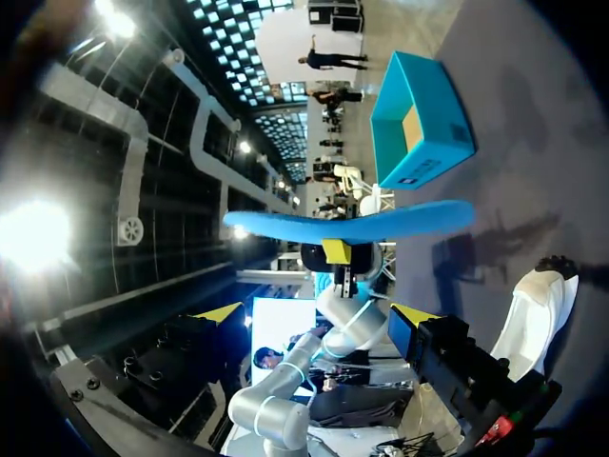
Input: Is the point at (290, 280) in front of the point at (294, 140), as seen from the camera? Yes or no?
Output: Yes
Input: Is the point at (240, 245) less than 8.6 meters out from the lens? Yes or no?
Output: Yes
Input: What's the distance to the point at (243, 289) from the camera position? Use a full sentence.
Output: The camera sees the point at (243, 289) at a depth of 6.49 meters.
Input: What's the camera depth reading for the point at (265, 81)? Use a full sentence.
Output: From where the picture was taken, the point at (265, 81) is about 4.88 meters away.
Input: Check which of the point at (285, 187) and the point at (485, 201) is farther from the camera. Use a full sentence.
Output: Comparing the point at (285, 187) with the point at (485, 201), the object at greater depth is the point at (285, 187).
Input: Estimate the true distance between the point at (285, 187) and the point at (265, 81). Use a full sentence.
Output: The distance of the point at (285, 187) from the point at (265, 81) is about 3.99 meters.
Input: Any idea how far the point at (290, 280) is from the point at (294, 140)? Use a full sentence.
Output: Measured point to point, the point at (290, 280) and the point at (294, 140) are 5.13 meters apart.
